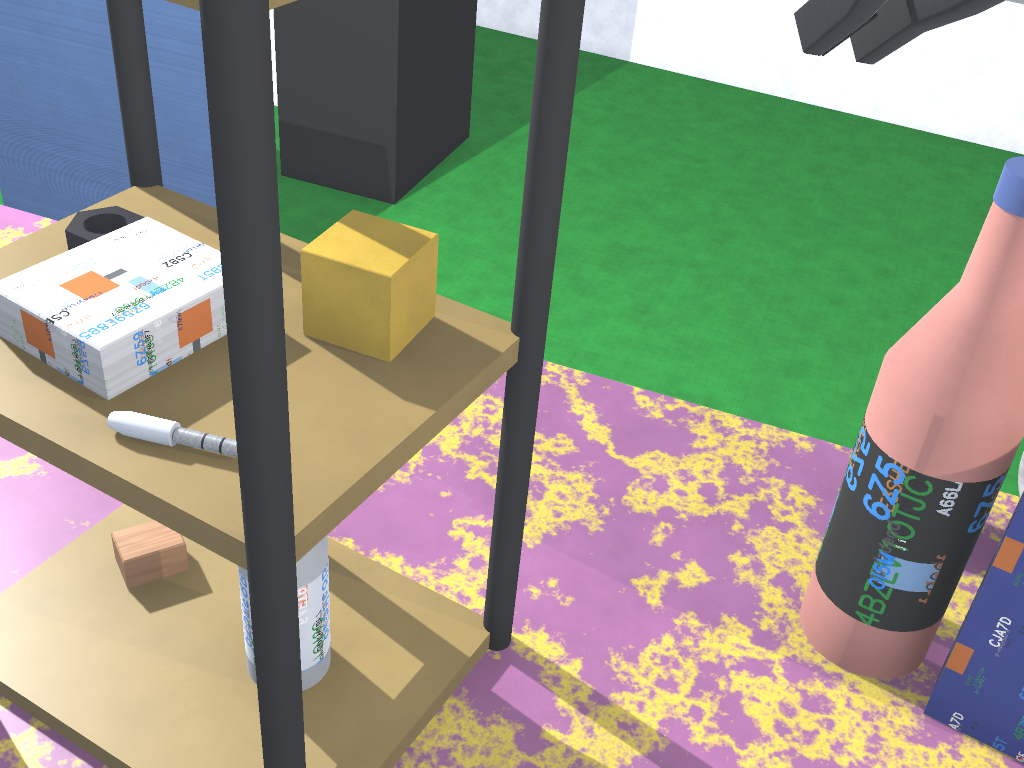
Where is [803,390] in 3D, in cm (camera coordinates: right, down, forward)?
(60.4, 1.3, 231.8)

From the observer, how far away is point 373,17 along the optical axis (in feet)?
8.465

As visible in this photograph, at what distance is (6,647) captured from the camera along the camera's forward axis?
1.960 feet

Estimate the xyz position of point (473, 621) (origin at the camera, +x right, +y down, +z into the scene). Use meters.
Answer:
(-0.022, 0.135, 0.638)

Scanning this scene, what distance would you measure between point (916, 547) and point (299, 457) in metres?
0.335

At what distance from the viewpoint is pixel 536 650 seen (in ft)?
2.105

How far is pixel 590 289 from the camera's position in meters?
2.579

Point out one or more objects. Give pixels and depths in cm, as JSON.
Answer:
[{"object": "block", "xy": [149, 553], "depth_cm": 63.0}, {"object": "box", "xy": [117, 306], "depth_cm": 46.3}]

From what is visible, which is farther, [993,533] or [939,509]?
[993,533]

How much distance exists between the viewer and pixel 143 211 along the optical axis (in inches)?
22.91

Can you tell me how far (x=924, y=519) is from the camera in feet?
1.881

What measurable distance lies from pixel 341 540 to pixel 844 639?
12.08 inches

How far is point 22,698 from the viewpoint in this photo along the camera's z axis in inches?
22.65

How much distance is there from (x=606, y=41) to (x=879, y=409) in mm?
3463

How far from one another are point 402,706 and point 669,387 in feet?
5.745

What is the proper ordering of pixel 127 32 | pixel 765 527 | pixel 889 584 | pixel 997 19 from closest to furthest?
1. pixel 127 32
2. pixel 889 584
3. pixel 765 527
4. pixel 997 19

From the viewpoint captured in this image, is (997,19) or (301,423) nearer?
(301,423)

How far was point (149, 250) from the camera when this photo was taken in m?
0.501
